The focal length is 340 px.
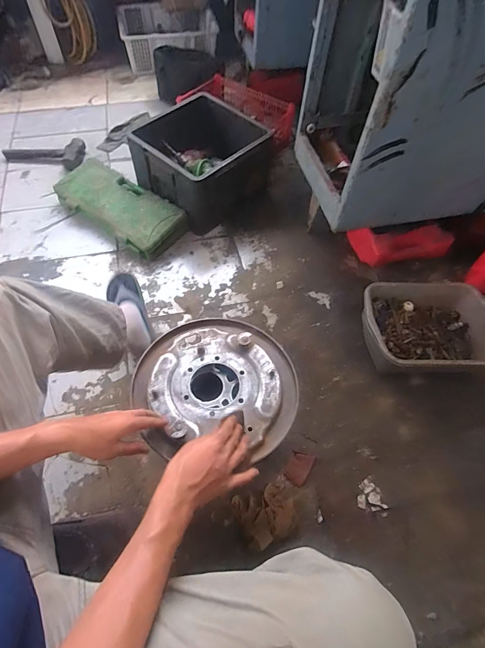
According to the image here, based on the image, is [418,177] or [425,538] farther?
[418,177]

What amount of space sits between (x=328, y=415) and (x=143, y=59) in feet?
6.79

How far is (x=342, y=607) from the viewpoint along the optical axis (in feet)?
0.93

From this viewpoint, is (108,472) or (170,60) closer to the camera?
(108,472)

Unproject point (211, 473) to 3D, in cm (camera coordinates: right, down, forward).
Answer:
(-4.2, 19.8, 42.2)

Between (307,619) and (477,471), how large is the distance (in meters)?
0.74

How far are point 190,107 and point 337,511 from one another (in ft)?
4.47

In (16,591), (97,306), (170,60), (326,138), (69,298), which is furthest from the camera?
(170,60)

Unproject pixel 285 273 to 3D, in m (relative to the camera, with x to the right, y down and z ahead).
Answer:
(0.141, -0.161, 1.150)

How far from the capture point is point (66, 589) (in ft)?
1.13

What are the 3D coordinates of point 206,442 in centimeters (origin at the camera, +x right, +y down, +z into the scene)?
(-5.0, 16.6, 44.7)

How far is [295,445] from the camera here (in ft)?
2.69

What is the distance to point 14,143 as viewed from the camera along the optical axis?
152.0 cm

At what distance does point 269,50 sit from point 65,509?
6.050 feet

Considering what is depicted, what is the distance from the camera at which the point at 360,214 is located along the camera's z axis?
0.96m

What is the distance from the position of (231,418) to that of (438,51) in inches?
29.65

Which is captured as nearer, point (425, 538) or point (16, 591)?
point (16, 591)

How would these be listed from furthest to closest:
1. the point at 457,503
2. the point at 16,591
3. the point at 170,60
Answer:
the point at 170,60 → the point at 457,503 → the point at 16,591

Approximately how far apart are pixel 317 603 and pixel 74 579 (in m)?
0.28

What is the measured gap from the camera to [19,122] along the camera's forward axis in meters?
1.62

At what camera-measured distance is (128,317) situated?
85.4 centimetres

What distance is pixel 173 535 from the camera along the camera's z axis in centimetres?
35.4

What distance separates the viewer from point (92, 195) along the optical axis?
119.5 cm
